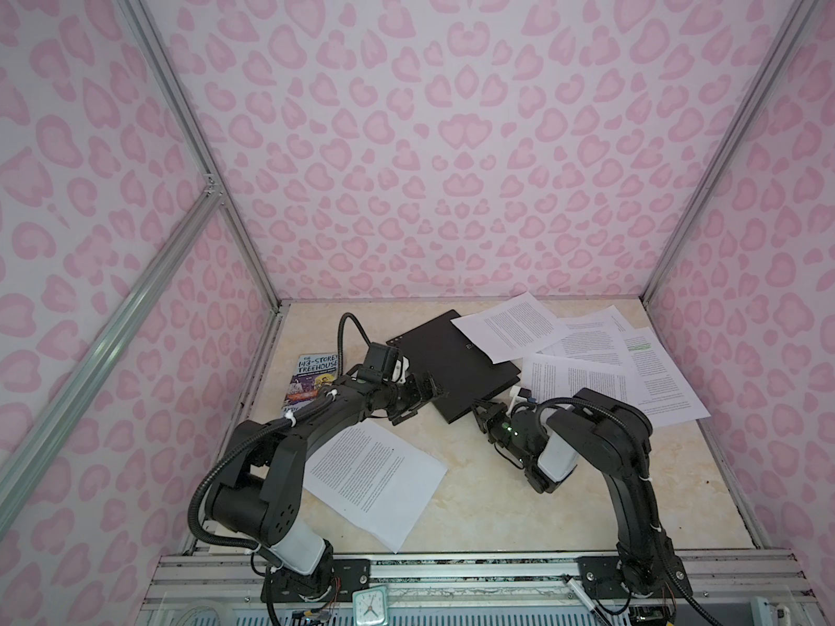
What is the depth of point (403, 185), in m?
0.984
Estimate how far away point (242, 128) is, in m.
0.873
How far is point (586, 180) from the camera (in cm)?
98.1
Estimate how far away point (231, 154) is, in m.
0.915
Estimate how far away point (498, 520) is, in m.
0.823
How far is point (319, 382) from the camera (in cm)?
101.3
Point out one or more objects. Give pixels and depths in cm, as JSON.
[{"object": "aluminium base rail", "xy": [202, 585], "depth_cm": 76.3}, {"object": "white sheet green header", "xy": [663, 385], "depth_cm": 103.0}, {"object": "aluminium diagonal frame bar", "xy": [81, 369], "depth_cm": 59.5}]
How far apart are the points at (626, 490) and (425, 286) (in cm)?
81.9
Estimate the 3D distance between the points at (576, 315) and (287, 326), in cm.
88.4
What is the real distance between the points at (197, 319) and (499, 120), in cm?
83.0
